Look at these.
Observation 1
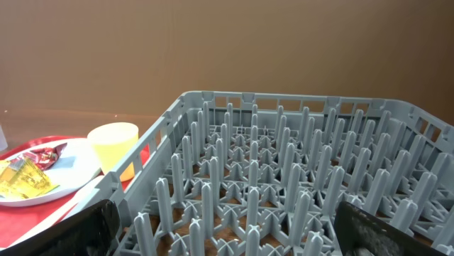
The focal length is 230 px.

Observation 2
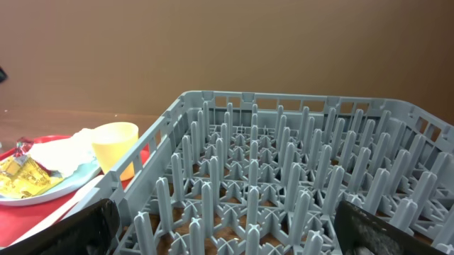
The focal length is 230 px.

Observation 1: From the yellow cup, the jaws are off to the right as seen in the photo.
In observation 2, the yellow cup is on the left.
